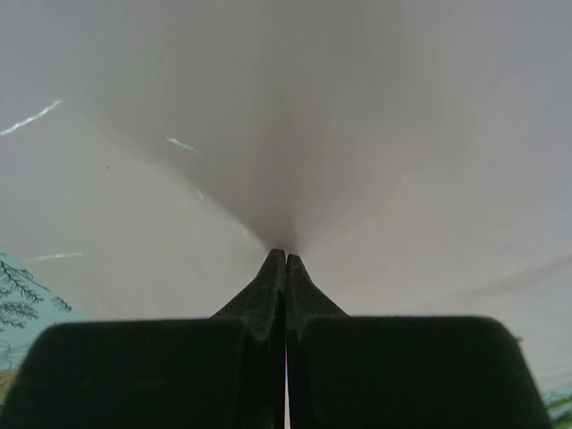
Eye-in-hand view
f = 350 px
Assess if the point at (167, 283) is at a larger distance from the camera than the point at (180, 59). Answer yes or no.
yes
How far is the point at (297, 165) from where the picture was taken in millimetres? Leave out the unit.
134
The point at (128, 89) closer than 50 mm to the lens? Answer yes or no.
no
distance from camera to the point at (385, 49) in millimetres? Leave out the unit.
112
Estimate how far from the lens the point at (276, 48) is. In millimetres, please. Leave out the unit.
107
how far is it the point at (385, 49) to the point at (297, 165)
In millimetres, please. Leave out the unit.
49
